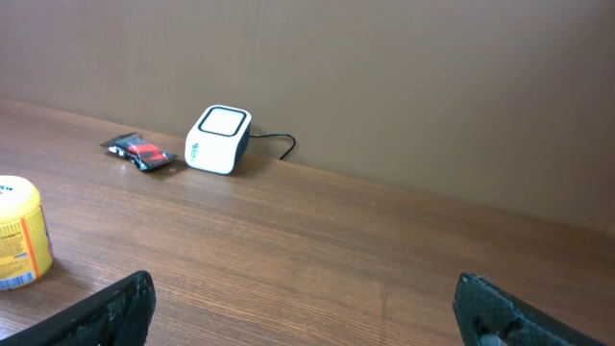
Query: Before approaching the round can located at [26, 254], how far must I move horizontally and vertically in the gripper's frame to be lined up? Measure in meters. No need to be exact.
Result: 0.25 m left / 0.11 m down
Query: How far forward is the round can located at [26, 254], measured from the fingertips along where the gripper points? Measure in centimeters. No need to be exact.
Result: 15 cm
